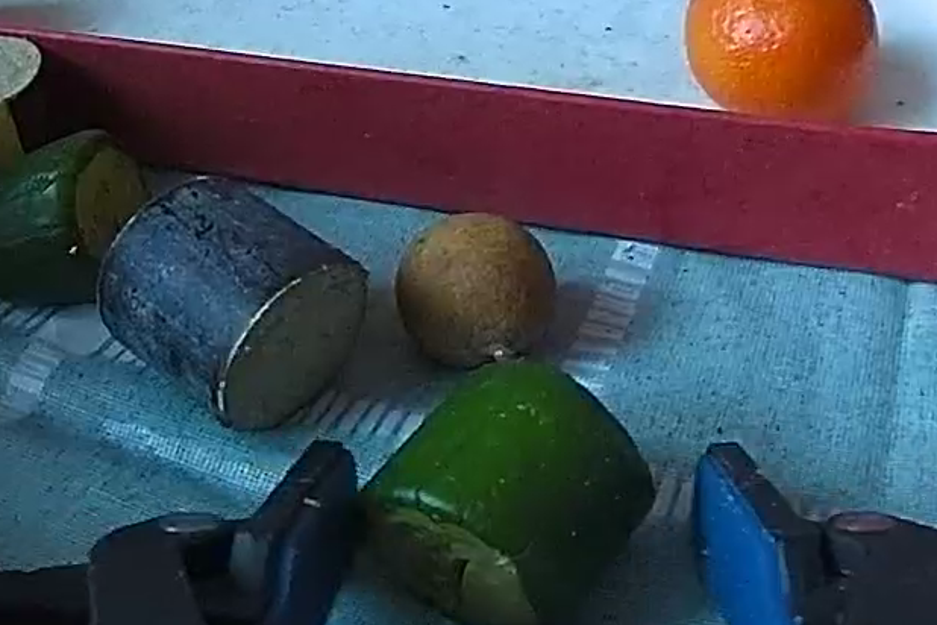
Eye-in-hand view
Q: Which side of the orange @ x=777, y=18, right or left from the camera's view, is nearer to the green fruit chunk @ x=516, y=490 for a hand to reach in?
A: left
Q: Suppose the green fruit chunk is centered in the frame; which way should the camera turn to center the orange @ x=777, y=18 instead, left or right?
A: right
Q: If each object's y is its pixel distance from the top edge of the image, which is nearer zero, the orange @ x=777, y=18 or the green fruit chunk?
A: the orange
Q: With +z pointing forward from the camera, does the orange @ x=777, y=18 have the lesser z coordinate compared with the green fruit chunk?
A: no
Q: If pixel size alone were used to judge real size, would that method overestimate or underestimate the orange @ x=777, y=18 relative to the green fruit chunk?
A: underestimate
